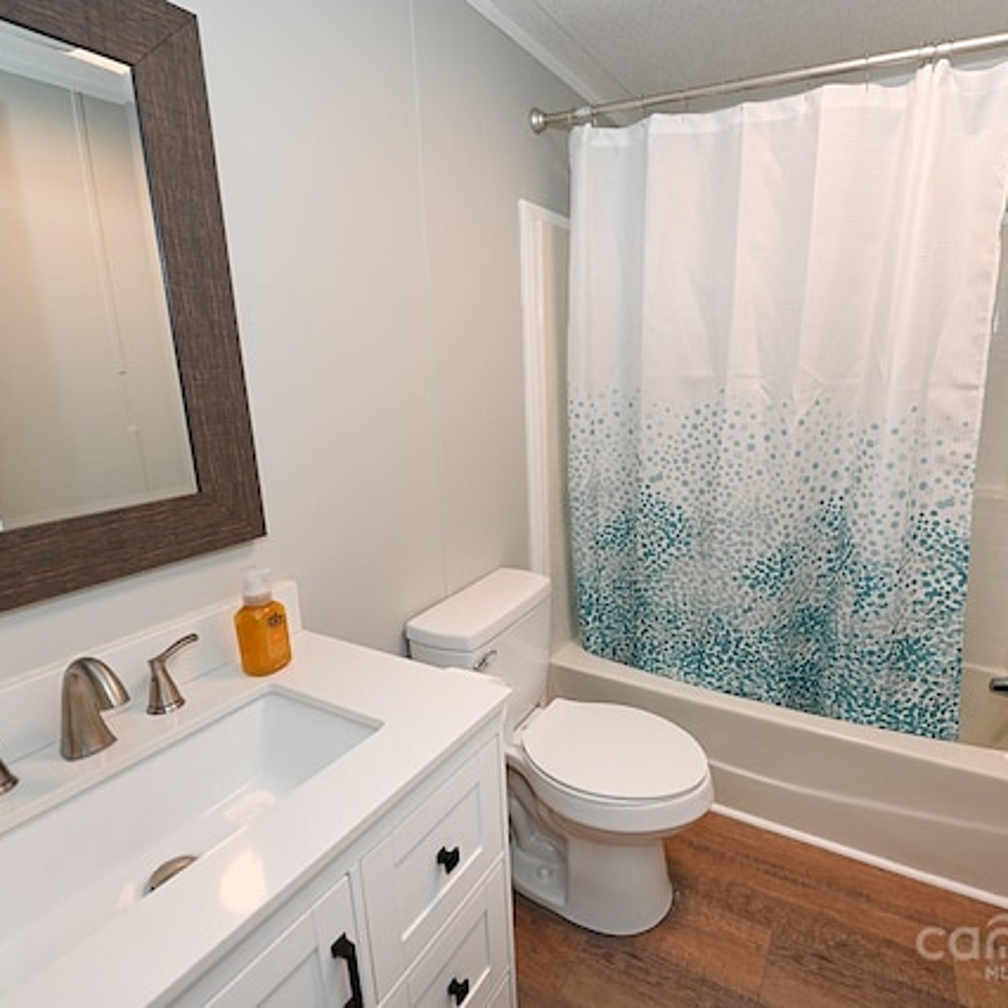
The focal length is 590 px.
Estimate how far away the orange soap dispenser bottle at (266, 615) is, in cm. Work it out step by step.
Endpoints: (252, 567), (269, 676)
Real size: about 18.6 cm
Size in the image = sqrt((269 - 252)^2 + (676 - 567)^2) = 110 px
Distance = focal length * real size / size in the image = 590 * 18.6 / 110 = 99.8 cm
